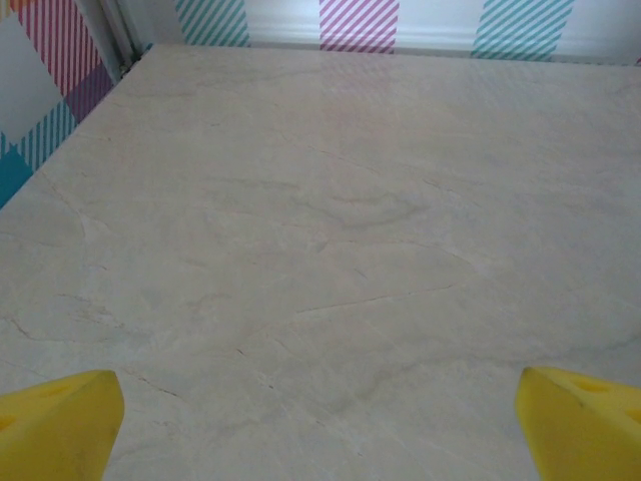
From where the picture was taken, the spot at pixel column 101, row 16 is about 459 millimetres away.
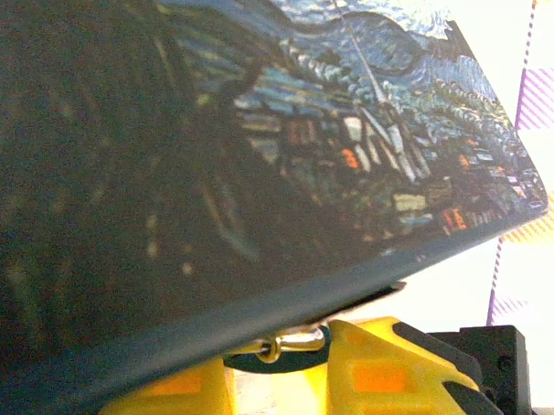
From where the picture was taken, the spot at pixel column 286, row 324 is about 73 millimetres away.
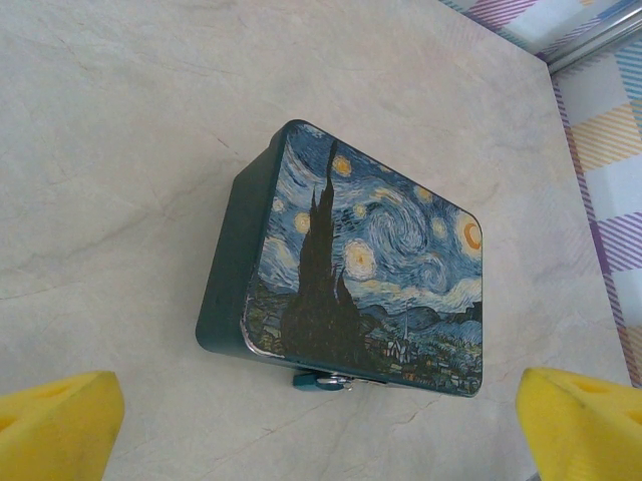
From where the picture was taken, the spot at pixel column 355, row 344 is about 205 millimetres away.
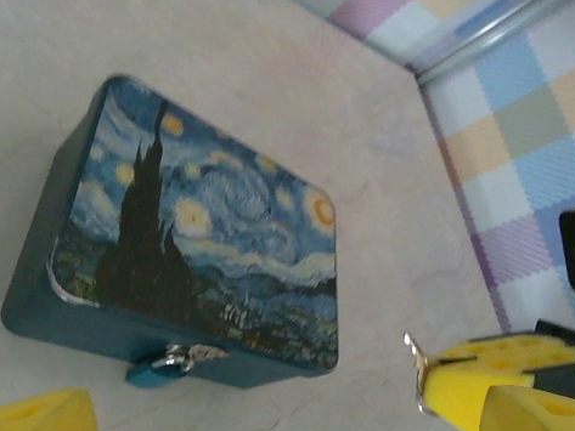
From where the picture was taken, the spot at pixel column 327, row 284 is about 305 millimetres away.
